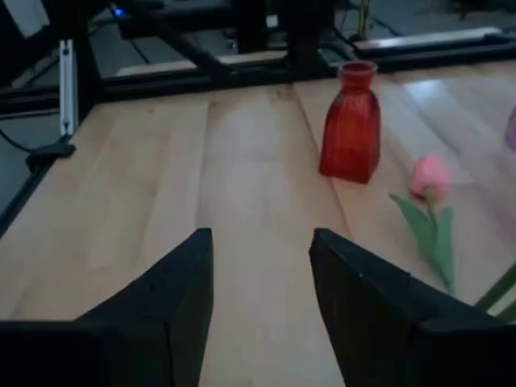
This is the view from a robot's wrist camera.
**Question:** To bring the red vase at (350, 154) to the middle of the view, should the viewport pan left or right?
**Answer:** Right

**Question:** To move the red vase farther from the middle of the picture, which way would it have to go, left or right?
**Answer:** Right

